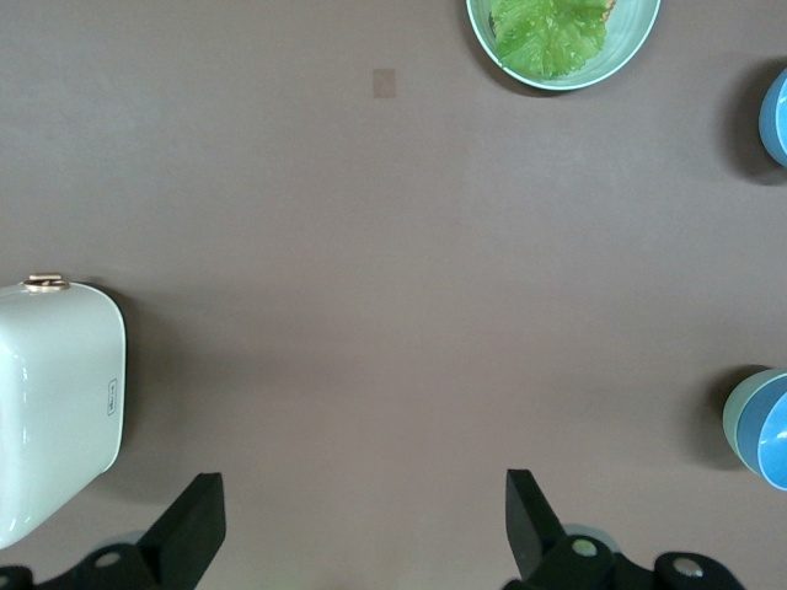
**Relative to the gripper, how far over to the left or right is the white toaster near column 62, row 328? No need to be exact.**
Roughly 31 cm to the left for the white toaster near column 62, row 328.

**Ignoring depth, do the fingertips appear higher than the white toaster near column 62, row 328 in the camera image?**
No.

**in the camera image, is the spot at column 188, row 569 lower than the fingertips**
Yes.

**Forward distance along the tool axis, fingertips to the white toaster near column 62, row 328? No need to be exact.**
29 cm ahead.

